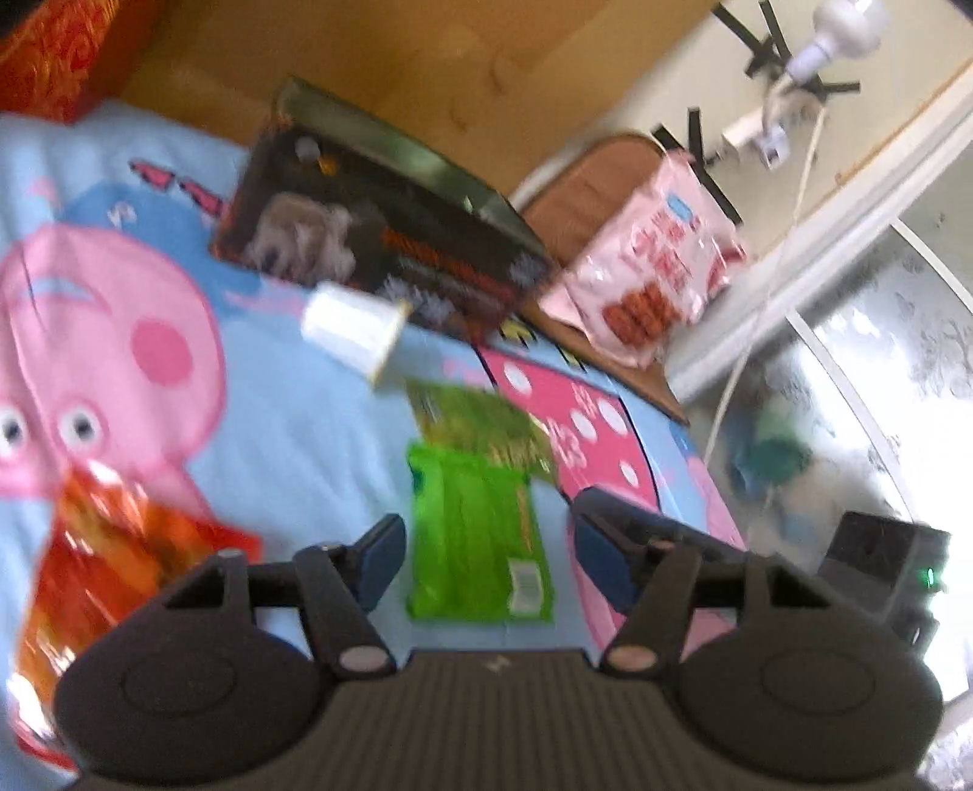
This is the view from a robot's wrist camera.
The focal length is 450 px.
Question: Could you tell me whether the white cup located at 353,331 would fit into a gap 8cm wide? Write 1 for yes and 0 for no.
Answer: 1

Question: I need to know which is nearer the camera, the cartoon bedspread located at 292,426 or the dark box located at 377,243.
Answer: The cartoon bedspread sits closer.

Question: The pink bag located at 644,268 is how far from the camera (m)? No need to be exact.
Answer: Around 0.45m.

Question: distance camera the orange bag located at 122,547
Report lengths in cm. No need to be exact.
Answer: It's 9cm away.

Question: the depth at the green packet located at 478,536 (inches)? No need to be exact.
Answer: It's 7in away.

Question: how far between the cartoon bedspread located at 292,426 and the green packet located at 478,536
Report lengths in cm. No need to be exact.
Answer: The distance is about 9cm.

